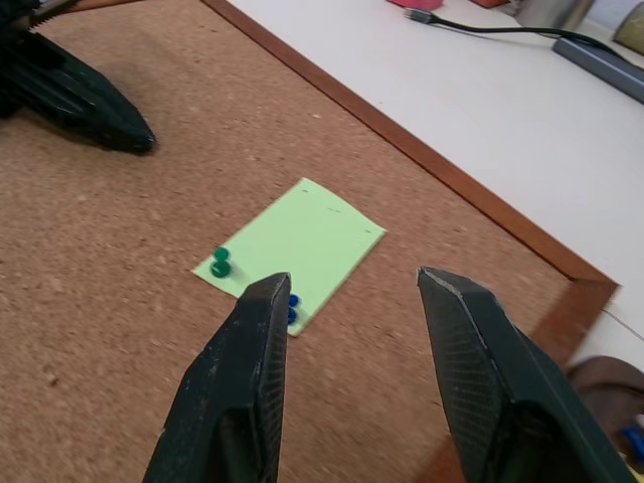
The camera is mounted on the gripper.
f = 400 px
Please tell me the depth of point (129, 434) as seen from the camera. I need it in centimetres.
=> Approximately 12.8 centimetres
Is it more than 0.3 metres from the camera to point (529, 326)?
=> No
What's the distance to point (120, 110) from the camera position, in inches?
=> Approximately 7.8 inches
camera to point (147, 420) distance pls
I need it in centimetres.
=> Approximately 13.1 centimetres
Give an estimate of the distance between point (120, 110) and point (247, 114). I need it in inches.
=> Approximately 2.8 inches
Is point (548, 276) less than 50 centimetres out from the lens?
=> Yes
